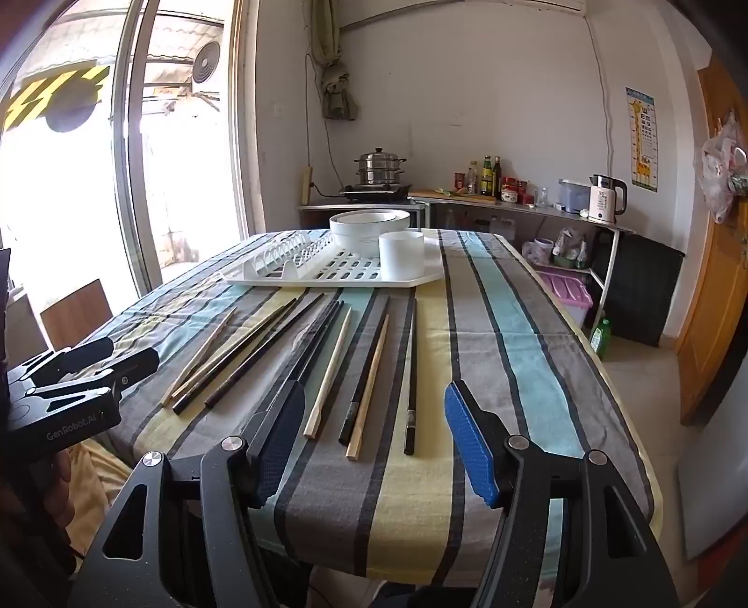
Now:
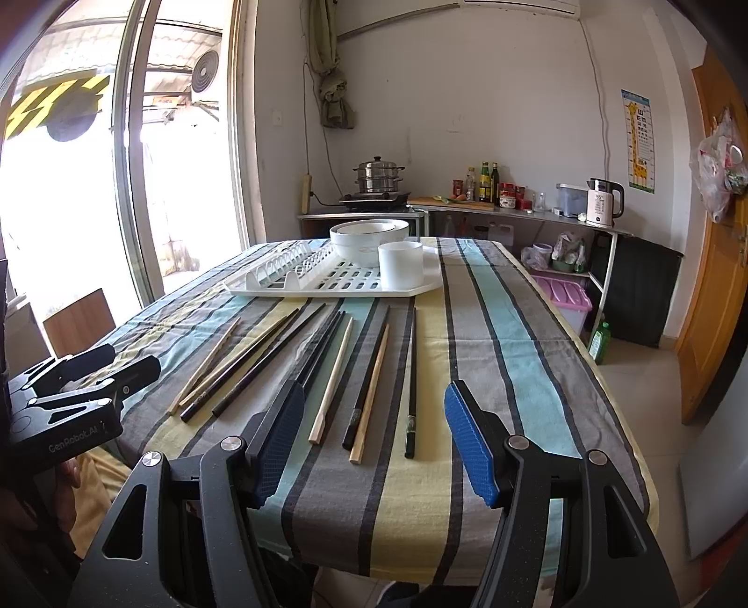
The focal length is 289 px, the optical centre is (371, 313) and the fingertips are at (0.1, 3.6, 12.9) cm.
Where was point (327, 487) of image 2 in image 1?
[322, 484]
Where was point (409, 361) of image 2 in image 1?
[409, 353]
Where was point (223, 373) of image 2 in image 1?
[217, 363]
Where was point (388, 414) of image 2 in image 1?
[387, 407]
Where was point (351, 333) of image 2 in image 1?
[349, 323]
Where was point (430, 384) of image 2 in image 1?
[430, 378]
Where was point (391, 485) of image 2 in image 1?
[390, 483]
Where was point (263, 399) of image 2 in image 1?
[258, 390]
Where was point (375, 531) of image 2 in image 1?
[372, 531]
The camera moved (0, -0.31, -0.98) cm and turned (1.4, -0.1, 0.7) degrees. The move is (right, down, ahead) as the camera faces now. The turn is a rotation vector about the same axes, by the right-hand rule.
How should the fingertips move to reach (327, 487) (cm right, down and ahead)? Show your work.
Same point in image 1: (322, 484)
Lens distortion: too large to triangulate
Depth ≈ 16.4 cm
Right of the camera ≈ -2.9 cm
Down from the camera ≈ 11.4 cm
Offset = (right, down, depth) - fingertips = (-2.9, 11.4, 16.4) - (0.1, 3.6, 12.9) = (-3.0, 7.8, 3.5) cm
If I closed now, would that point be between the fingertips? no
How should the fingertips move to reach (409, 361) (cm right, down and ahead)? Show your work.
Same point in image 1: (409, 353)
Lens distortion: small
With the camera's turn undone = (409, 353) rotated by (-1.4, 0.1, -0.7) degrees = (410, 360)
Disparity in x = 410 - 409 = 1 px, too small to triangulate
Depth ≈ 28.8 cm
Right of the camera = (x - centre x) · depth / focal length = (409 - 371) · 28.8 / 289 = 3.8 cm
Down from the camera = (y - centre y) · depth / focal length = (361 - 313) · 28.8 / 289 = 4.8 cm
Offset = (right, down, depth) - fingertips = (3.8, 4.8, 28.8) - (0.1, 3.6, 12.9) = (3.7, 1.2, 15.9) cm
If I closed now, would that point be between the fingertips? no
